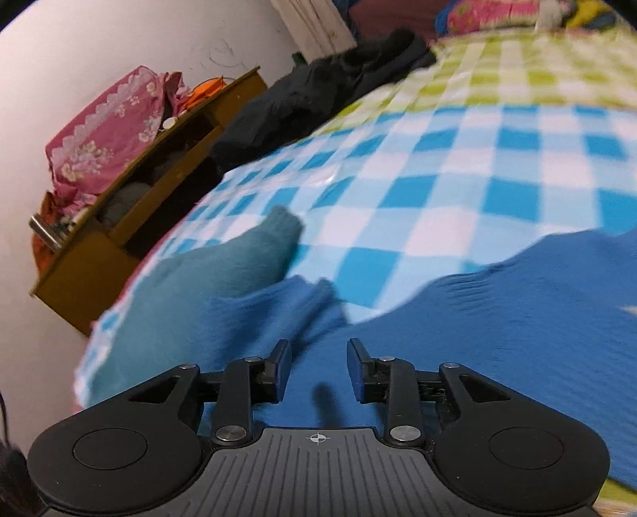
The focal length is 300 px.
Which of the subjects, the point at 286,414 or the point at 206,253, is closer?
the point at 286,414

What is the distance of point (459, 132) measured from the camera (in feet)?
1.09

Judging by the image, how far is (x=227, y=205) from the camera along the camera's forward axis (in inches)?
23.26

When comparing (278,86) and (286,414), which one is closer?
(286,414)

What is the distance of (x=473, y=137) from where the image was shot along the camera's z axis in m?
0.31

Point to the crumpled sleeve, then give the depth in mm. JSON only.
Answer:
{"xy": [302, 309], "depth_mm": 229}

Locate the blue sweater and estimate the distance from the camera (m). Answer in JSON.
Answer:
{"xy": [518, 318], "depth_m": 0.152}

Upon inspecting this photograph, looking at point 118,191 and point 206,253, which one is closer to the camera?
point 206,253

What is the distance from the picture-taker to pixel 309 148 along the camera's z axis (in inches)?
22.54

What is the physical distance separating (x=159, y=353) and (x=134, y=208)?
93.6cm

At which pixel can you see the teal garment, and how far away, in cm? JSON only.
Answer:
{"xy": [238, 259], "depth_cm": 28.4}

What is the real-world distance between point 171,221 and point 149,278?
0.78 meters

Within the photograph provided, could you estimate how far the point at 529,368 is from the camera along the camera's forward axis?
0.425 ft

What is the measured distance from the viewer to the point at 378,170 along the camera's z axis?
362mm

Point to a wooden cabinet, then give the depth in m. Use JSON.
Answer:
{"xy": [118, 222], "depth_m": 0.911}

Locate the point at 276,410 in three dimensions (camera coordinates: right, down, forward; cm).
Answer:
(-3.1, 9.7, 19.7)

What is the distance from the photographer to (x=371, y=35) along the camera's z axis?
61.17 inches

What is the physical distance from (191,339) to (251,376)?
0.543ft

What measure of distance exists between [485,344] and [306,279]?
0.600ft

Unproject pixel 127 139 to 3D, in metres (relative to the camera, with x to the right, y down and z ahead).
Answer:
(-0.919, -0.655, 1.105)

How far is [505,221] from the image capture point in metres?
0.21
